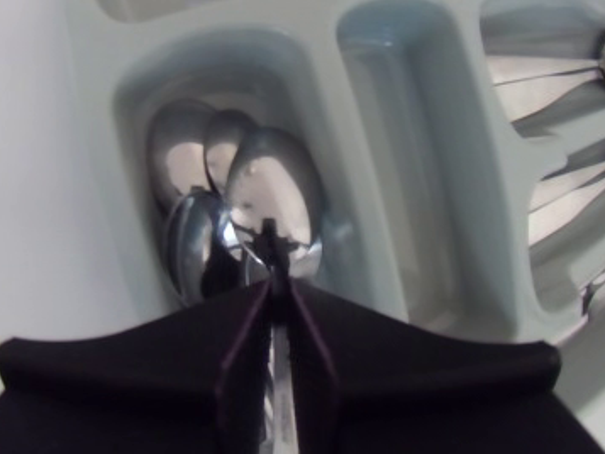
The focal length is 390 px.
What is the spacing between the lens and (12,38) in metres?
0.11

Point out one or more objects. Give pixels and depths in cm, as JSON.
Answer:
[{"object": "spoon", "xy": [271, 193], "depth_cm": 10.5}]

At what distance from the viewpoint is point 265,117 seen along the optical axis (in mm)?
129

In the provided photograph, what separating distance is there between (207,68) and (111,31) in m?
0.03

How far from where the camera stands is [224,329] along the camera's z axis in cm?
6.4

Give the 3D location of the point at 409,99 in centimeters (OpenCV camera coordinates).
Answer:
(4.0, -4.7, 13.3)

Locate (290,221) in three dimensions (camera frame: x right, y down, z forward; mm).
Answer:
(-3, -2, 106)

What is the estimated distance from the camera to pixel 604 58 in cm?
17.0

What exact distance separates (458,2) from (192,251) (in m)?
0.11

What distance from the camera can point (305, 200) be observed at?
4.17 inches

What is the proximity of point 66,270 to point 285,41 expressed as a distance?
0.355ft

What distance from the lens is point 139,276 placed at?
10.2cm

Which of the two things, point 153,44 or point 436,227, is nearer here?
point 153,44

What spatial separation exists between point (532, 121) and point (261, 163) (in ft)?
0.47

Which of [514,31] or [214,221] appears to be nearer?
[214,221]

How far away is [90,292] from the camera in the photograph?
12.4 cm

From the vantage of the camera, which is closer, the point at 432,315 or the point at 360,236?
the point at 360,236

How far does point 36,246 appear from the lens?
11.7cm
